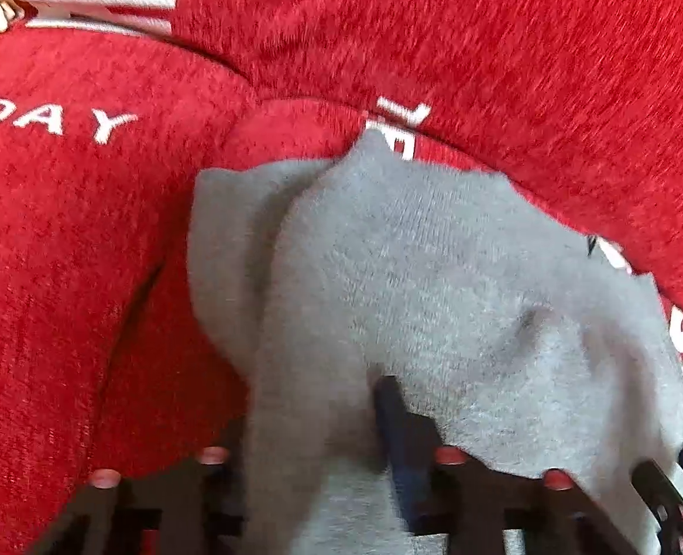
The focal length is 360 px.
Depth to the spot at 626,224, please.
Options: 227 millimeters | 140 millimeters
227 millimeters
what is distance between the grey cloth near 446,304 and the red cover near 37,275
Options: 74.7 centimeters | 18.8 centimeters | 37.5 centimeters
18.8 centimeters
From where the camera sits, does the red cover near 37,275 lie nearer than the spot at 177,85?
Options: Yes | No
Yes
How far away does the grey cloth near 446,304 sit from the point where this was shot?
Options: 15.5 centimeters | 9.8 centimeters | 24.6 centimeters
15.5 centimeters
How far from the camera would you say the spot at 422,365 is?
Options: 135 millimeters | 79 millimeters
135 millimeters
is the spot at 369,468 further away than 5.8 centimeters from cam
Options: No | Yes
Yes
